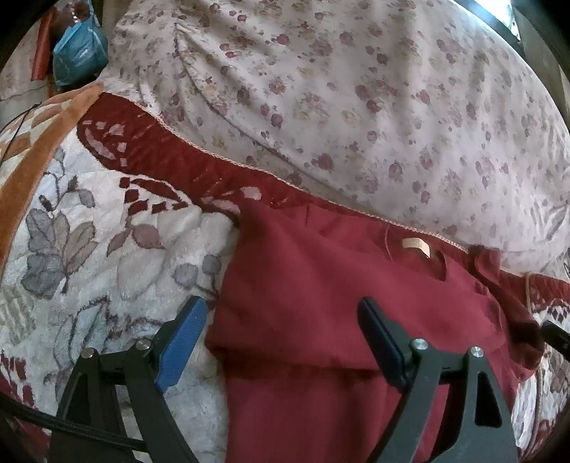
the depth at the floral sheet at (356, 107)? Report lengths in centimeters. around 27.4 cm
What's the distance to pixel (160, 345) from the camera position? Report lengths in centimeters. around 7.0 cm
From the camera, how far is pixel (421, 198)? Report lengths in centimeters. around 30.0 cm
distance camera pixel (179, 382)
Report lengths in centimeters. around 11.6 cm
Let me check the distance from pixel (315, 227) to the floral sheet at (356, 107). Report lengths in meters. around 0.206 m
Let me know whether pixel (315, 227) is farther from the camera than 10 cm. yes
